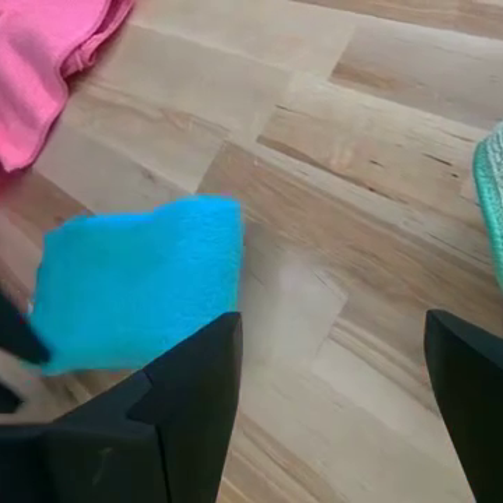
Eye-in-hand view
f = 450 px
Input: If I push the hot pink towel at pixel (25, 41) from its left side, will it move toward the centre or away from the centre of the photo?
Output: toward the centre
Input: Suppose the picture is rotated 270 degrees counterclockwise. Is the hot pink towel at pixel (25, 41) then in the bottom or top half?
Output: top
